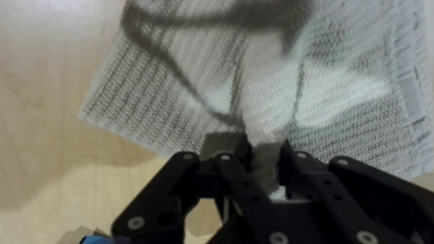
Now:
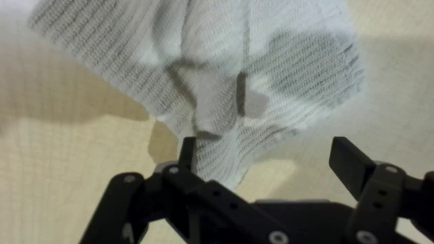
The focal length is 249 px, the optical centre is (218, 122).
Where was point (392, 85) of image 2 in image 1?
out of view
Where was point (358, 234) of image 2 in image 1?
on the gripper
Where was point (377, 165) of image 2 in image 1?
on the gripper
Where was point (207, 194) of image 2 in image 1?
on the gripper
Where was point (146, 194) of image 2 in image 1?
on the gripper
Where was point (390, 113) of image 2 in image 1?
out of view
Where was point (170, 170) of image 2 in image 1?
on the gripper
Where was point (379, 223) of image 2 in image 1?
on the gripper
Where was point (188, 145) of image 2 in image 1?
on the gripper
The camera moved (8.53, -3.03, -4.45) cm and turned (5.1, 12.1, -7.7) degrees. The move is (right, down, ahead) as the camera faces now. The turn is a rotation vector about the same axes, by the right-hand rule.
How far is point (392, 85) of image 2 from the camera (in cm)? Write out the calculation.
Match in image 1: out of view, so can't triangulate
Estimated depth ≈ 23.0 cm
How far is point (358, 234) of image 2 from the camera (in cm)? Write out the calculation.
Match in image 1: it moves with the camera, so can't triangulate
Estimated depth ≈ 7.1 cm
